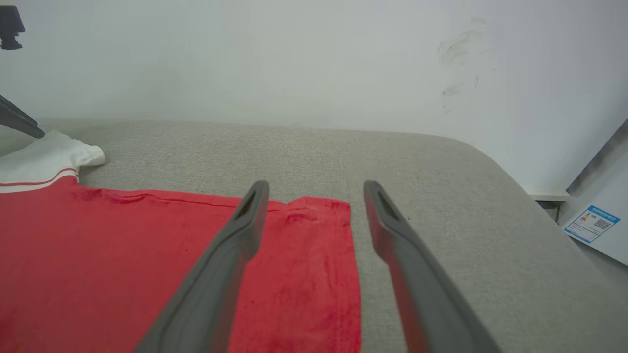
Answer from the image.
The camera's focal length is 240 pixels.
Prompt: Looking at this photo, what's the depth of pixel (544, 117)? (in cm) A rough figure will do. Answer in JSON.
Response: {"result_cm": 57}

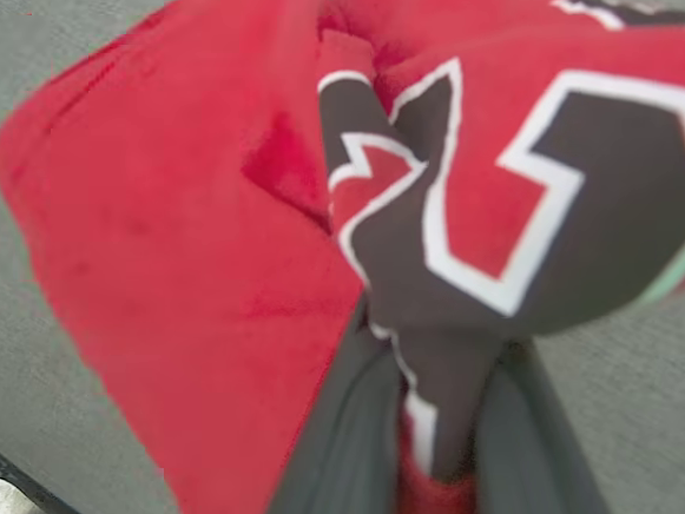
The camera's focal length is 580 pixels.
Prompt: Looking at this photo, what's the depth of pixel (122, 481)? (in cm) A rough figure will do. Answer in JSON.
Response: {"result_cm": 26}

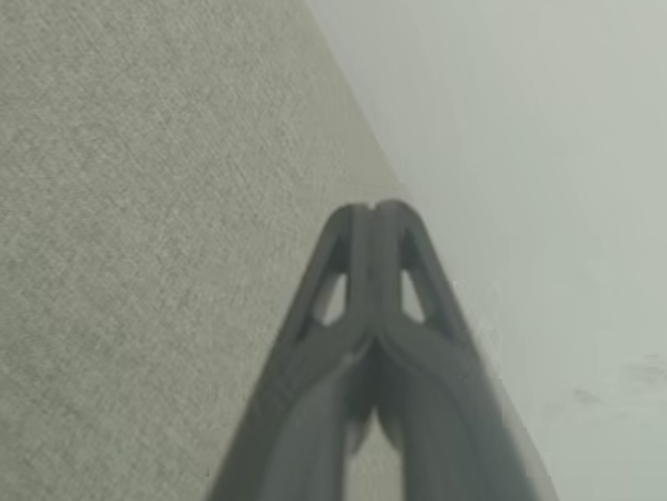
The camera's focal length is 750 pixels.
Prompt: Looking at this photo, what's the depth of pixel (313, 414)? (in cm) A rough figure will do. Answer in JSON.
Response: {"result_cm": 7}

